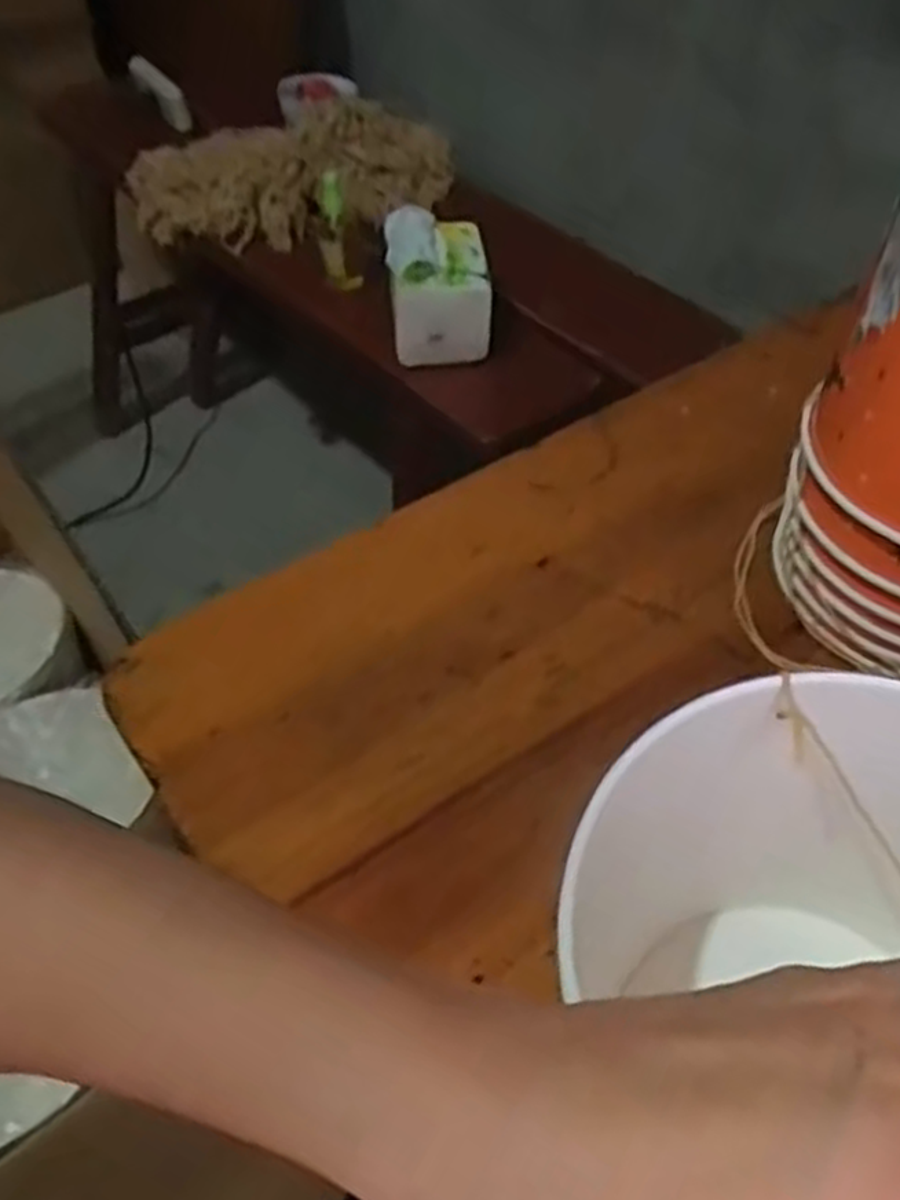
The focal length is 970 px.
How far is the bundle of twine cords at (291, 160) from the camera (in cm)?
117.8
